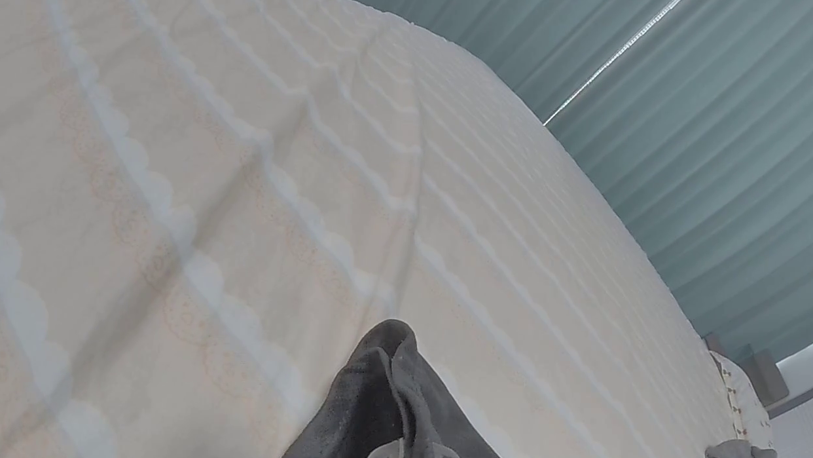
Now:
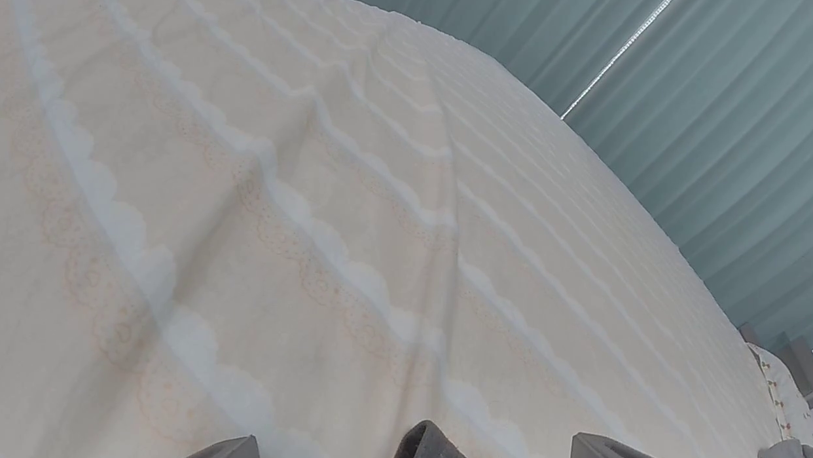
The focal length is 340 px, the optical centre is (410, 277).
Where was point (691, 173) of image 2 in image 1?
[667, 186]
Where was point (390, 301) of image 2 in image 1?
[355, 263]
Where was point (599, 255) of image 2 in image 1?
[554, 251]
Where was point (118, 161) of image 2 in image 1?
[148, 139]
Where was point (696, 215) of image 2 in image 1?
[672, 225]
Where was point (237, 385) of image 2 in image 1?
[235, 309]
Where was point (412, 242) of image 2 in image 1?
[377, 221]
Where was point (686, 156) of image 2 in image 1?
[663, 168]
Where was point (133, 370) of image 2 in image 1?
[161, 291]
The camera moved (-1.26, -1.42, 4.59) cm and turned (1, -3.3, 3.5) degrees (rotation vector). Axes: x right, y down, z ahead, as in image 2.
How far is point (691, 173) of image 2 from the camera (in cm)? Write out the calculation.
Match in image 1: (667, 186)
Lens distortion: too large to triangulate
Estimated depth ≈ 113.1 cm
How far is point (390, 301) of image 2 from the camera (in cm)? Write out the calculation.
Match in image 1: (355, 263)
Lens distortion: small
With the camera's turn undone = (355, 263) rotated by (-1, 3.3, -3.5) degrees = (374, 272)
Shift in y = 272 - 301 = -29 px
Pixels from centre = 272 - 277 = -5 px
Depth = (focal length × move down - pixels from centre × move ahead) / shift = (340 × (-1.42) - (-5) × 4.59) / (-29) = (-482.8 - (-22.95)) / (-29) = -459.85 / (-29) = 15.9 cm
